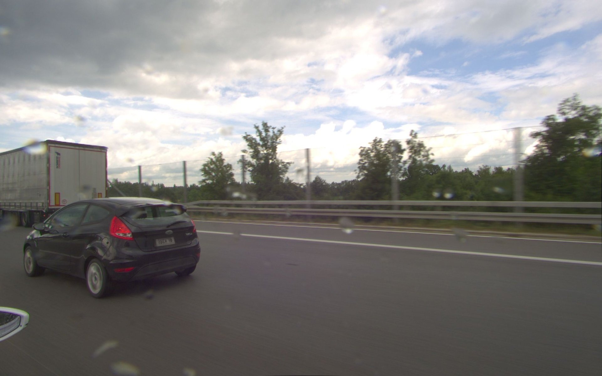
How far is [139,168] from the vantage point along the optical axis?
87.3ft

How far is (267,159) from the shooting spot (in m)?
40.6

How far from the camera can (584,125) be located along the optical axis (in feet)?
85.3

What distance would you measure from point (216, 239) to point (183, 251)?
21.3 inches

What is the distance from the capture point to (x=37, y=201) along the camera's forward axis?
14801 mm

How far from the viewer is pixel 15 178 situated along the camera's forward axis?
1657cm

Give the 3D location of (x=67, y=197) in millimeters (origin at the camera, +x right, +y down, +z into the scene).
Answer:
(-10466, 152, 13758)

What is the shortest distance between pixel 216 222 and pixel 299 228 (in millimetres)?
5569

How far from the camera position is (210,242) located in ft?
13.9

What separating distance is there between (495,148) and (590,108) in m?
27.4

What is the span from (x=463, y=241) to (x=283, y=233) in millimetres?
6329

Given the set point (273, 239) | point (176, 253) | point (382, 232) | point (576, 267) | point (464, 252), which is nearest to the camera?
point (176, 253)

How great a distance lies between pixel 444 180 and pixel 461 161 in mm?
40294

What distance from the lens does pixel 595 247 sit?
28.4ft

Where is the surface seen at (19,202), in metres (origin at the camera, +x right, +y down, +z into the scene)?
(-14.72, 0.46, 16.08)

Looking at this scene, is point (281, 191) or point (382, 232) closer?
point (382, 232)

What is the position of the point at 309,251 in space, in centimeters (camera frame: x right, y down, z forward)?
(23, 150, 833)

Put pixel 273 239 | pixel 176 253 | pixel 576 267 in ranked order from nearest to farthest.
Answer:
pixel 176 253, pixel 576 267, pixel 273 239

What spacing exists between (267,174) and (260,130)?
587 cm

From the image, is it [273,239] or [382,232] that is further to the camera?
[382,232]

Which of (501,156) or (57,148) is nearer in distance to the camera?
(501,156)

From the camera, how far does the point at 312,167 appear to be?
17608mm

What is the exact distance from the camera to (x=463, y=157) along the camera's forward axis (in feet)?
44.2
